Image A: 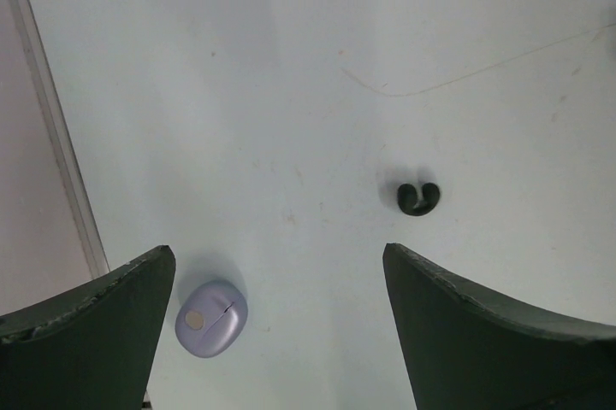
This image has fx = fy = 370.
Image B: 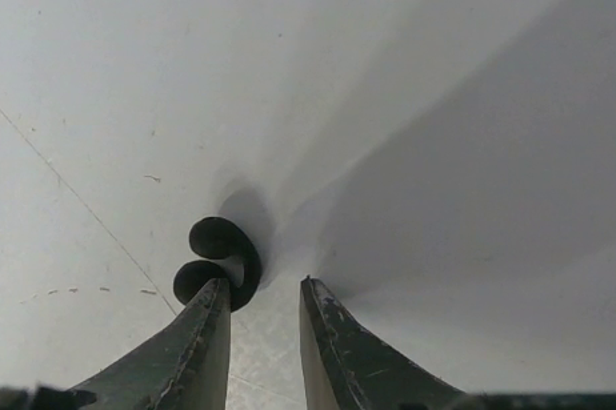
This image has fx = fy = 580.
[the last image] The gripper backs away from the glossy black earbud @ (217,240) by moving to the right.
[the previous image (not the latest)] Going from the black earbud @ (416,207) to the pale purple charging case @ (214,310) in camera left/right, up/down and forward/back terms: 13.6 centimetres left, 7.6 centimetres down and 3.3 centimetres forward.
